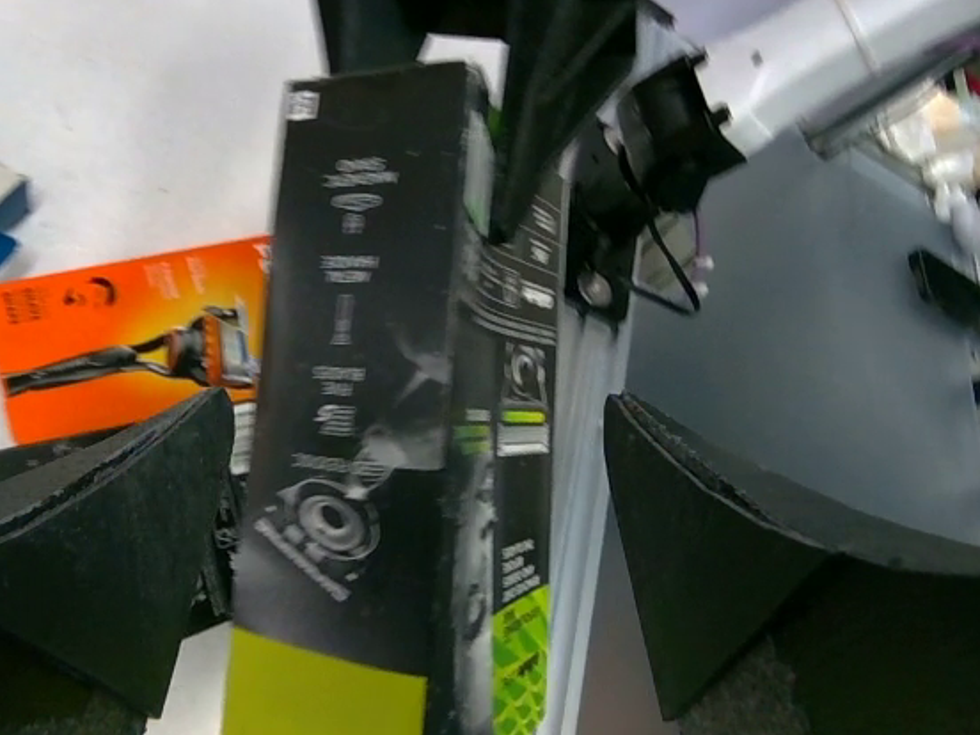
Compared with the orange pack seen at [98, 347], the jaws are further to the right in the image.
Horizontal move in the image needed to bring the orange pack seen at [98, 347] to the box seen at [395, 592]: right.
Vertical direction in the photo, the orange pack seen at [98, 347] to the box seen at [395, 592]: down.
toward the orange pack seen at [98, 347], the camera-relative depth direction for the box seen at [395, 592]: farther
